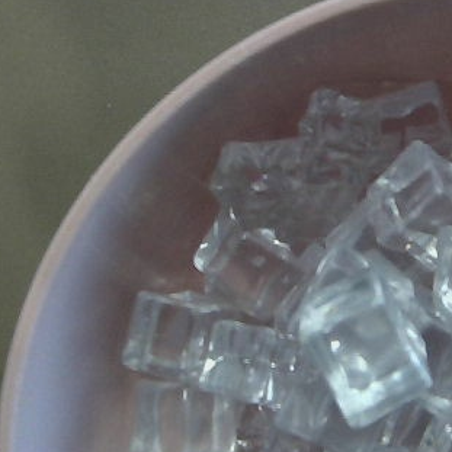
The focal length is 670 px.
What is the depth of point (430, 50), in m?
0.163
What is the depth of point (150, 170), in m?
0.144
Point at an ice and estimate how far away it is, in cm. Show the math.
Pixel: (183, 425)
Opposite edges: (134, 422), (236, 434)
Span in pixels = √((236 - 134)² + (434 - 422)²) = 103 px
True span ≈ 2.8 cm
Depth = focal length · true span / span in pixels = 670 · 2.8 / 103 = 18.2 cm
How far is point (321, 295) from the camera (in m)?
0.157
